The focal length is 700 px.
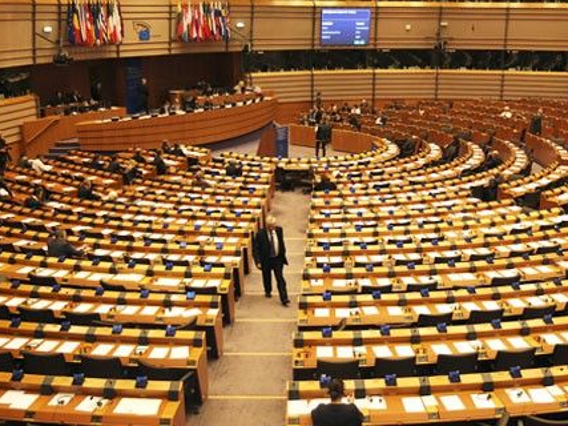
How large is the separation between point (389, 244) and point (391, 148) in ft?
36.6

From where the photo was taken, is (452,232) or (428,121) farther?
(428,121)

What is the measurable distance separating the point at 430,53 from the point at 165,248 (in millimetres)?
25335

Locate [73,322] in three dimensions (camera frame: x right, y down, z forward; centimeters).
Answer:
(-292, 153, 999)

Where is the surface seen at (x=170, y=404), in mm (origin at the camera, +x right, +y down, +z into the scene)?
(-1225, 2074, 7729)

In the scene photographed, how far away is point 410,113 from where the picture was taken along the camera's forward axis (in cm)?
2933

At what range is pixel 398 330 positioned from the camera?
9170 mm

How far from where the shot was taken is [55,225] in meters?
14.7

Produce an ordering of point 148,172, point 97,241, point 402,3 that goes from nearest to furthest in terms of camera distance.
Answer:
point 97,241
point 148,172
point 402,3

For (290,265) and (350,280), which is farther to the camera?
(290,265)

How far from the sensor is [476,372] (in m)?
8.63

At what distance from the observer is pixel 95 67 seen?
29277 millimetres

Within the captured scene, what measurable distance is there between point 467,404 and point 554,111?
919 inches

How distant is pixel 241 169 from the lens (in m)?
20.2

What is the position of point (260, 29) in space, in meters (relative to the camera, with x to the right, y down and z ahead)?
(-1.07, -8.27, 31.97)

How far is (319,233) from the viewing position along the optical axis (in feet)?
45.4

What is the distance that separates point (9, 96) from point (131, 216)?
1050 centimetres

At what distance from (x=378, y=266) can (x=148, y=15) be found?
740 inches

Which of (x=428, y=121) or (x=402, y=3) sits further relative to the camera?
(x=402, y=3)

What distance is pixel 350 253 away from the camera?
12.6m

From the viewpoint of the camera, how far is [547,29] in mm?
32903

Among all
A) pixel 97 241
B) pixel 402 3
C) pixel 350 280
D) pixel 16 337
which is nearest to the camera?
pixel 16 337

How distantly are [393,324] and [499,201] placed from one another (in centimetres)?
814
